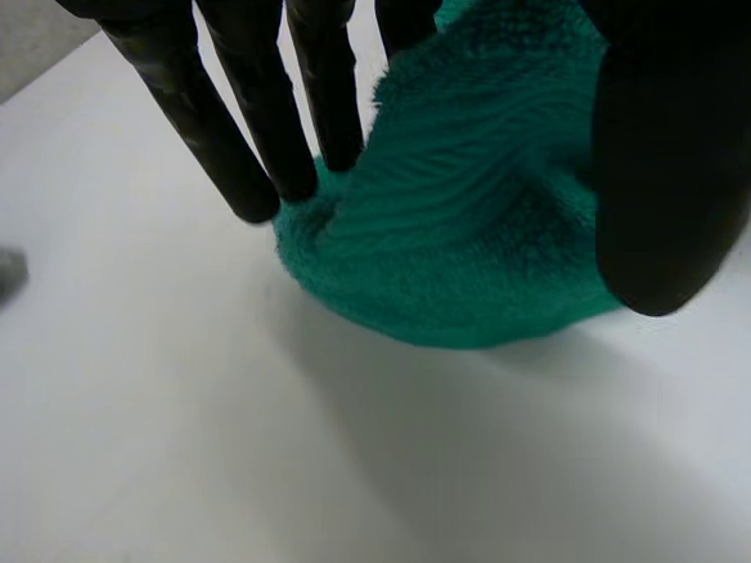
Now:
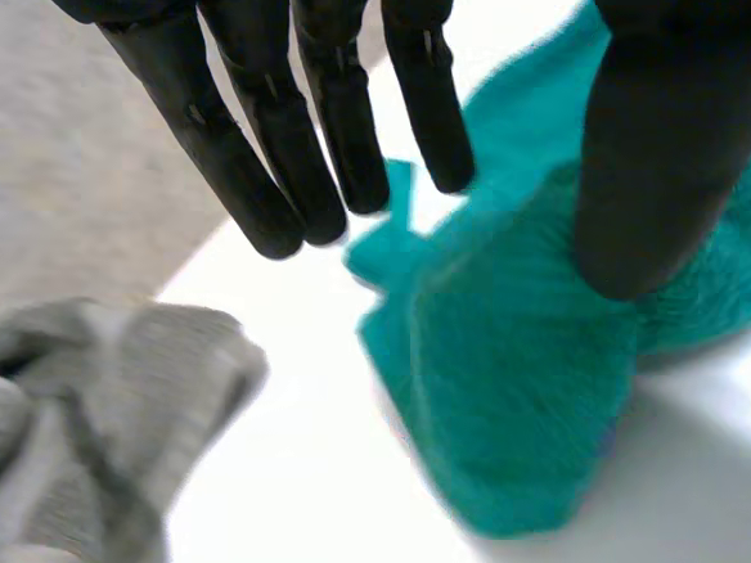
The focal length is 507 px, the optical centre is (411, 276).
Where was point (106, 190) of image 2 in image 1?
out of view
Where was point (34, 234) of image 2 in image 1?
out of view
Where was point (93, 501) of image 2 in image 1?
out of view
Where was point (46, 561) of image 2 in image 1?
out of view
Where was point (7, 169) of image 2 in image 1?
out of view
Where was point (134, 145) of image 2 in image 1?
out of view
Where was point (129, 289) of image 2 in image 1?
out of view
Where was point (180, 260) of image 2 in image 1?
out of view
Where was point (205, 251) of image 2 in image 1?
out of view
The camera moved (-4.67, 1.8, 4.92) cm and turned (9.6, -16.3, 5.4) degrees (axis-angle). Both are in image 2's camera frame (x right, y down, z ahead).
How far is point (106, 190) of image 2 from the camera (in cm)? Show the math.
Match in image 1: out of view, so can't triangulate
Estimated depth ≈ 54.2 cm
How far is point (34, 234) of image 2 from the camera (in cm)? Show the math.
Match in image 1: out of view, so can't triangulate
Estimated depth ≈ 52.3 cm
